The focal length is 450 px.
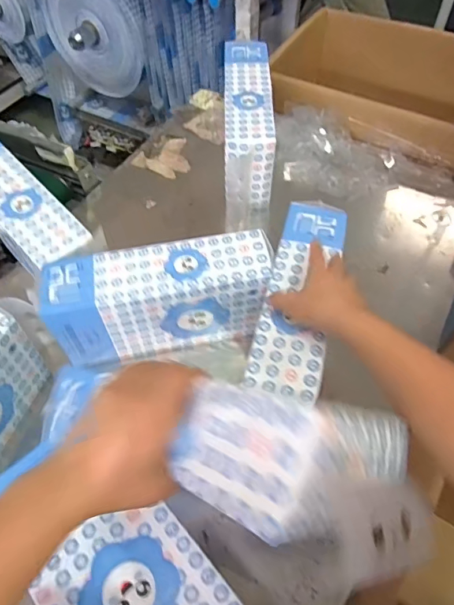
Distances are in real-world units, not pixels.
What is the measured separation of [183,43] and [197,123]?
0.693m

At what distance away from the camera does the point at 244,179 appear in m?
0.828

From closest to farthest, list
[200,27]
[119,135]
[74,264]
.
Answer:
[74,264] < [200,27] < [119,135]

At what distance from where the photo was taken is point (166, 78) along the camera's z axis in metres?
1.680

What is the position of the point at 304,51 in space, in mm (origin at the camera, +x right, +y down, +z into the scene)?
(206, -665, 1194)

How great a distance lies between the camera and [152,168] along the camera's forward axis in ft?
3.134

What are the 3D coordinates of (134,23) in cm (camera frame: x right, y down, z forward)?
(-32.7, -98.5, 158.8)

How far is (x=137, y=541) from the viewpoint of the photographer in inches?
19.30

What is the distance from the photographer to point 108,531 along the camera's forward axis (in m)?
0.496

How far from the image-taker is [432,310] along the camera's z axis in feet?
2.447

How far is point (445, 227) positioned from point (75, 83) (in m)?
1.797

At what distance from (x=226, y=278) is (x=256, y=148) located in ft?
0.948

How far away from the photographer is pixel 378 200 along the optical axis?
0.914m

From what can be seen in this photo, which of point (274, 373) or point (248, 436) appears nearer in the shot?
point (248, 436)

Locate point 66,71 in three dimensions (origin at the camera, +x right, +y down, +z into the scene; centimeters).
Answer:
(-70.2, -101.1, 197.3)

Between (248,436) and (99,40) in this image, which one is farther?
(99,40)

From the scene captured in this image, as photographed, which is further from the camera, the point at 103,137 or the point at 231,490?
the point at 103,137

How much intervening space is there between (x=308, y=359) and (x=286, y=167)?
56.6cm

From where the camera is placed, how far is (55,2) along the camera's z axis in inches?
68.74

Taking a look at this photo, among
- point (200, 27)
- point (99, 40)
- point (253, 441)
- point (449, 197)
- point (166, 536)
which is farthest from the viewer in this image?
point (99, 40)

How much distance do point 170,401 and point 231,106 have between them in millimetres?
658

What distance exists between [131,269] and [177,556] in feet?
1.165

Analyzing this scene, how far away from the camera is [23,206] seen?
0.681 m
